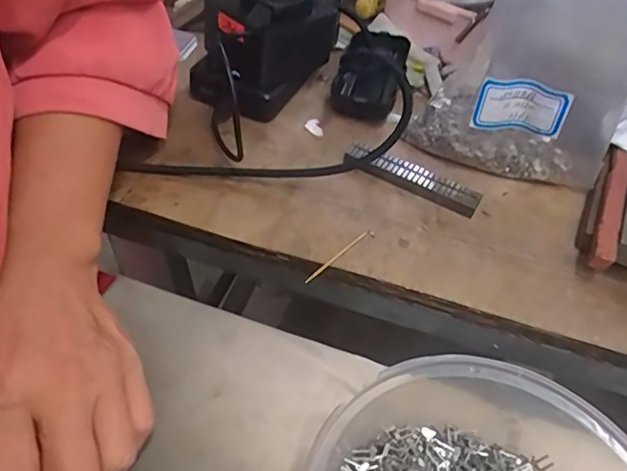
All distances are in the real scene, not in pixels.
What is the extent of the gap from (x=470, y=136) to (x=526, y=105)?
4.4cm

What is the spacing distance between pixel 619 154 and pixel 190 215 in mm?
307

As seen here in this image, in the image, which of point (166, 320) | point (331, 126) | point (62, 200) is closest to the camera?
point (62, 200)

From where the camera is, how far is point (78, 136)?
0.281 meters

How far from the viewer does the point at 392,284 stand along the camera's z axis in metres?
0.316

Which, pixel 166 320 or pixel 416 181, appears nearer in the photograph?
pixel 166 320

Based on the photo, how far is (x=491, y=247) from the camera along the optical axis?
1.131 feet

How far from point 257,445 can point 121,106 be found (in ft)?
0.660

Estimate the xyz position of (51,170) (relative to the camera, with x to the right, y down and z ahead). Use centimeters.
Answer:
(-13.2, -3.3, 26.7)

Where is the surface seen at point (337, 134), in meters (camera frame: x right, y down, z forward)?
(0.019, -0.077, 0.405)

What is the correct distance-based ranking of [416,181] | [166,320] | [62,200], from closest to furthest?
[62,200] → [166,320] → [416,181]

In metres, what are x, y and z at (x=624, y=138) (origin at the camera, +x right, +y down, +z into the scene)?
(0.224, -0.070, 0.382)

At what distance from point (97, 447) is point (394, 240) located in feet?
0.672

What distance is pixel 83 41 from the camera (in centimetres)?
28.5

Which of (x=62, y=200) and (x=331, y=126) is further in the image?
(x=331, y=126)

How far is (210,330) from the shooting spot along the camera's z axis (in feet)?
1.039

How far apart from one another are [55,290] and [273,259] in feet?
0.413

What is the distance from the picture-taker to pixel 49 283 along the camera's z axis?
24.5 cm

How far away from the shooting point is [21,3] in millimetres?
256

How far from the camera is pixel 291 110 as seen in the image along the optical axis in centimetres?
42.1

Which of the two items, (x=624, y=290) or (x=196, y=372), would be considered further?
(x=624, y=290)

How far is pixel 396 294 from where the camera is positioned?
321mm

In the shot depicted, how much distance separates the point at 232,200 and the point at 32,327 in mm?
157
